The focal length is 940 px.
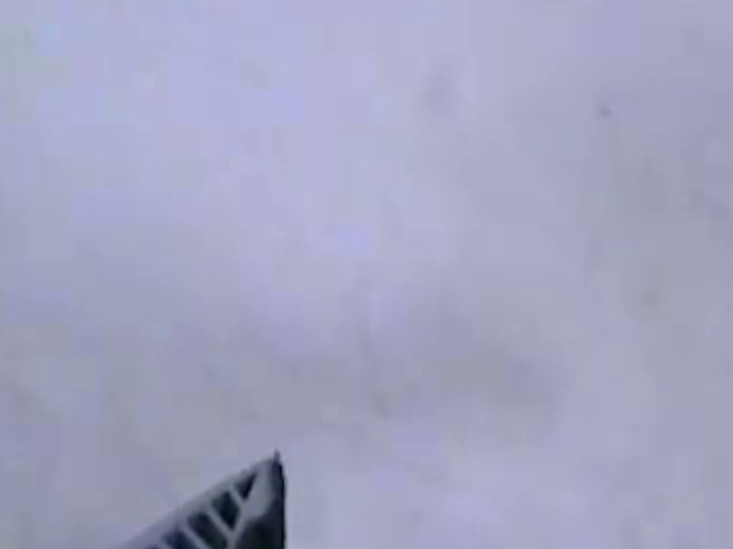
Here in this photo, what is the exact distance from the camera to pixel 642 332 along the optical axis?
0.535 ft

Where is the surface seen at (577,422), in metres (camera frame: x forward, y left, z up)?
(0.161, -0.036, -0.025)

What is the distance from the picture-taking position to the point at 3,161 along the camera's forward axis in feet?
0.549

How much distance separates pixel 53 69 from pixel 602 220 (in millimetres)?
101

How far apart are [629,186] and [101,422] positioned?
10.0 centimetres

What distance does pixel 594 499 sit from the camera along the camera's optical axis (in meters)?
0.159

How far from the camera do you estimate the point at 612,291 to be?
0.539 ft

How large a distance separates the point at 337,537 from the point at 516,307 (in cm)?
5.0

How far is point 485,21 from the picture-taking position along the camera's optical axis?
17.1 centimetres

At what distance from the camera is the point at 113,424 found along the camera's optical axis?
16.1cm

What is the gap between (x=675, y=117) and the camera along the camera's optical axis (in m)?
0.169

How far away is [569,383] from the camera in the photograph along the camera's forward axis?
0.162m

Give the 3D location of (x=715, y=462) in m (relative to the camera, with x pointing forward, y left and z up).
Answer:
(0.160, -0.059, -0.032)

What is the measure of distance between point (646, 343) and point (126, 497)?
9.3 centimetres

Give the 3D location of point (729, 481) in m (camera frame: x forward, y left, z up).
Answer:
(0.159, -0.061, -0.035)

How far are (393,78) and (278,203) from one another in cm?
3.0

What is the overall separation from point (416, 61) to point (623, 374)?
0.215 ft

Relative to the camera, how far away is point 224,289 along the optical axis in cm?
16.4
